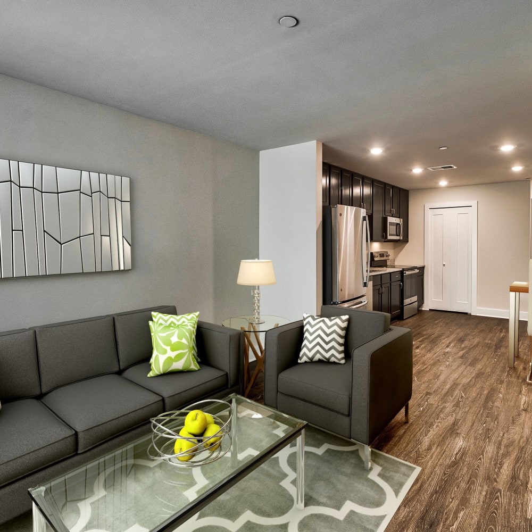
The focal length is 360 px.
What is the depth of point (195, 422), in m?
1.69
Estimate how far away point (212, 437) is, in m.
1.69
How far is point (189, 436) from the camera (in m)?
1.69
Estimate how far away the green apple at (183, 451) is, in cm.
163.5
